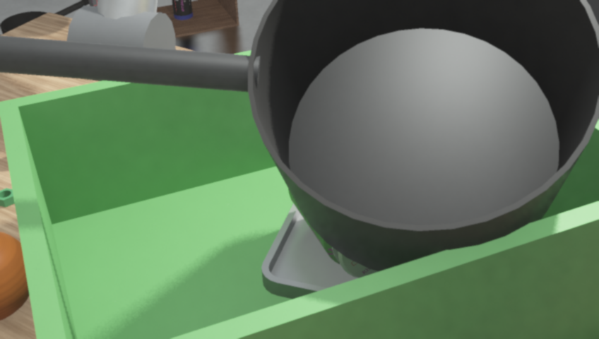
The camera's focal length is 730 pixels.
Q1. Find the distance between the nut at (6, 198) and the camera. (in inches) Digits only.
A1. 25.4

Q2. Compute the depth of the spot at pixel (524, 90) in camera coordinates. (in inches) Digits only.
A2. 20.3

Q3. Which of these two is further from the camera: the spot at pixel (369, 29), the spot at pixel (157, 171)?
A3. spot at pixel (157, 171)

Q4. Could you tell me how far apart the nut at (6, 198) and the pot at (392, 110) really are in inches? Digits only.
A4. 14.0

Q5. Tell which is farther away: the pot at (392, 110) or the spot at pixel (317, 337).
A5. pot at (392, 110)

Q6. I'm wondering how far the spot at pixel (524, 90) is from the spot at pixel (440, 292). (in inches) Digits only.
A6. 7.2

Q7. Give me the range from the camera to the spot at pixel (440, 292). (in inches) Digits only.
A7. 16.1

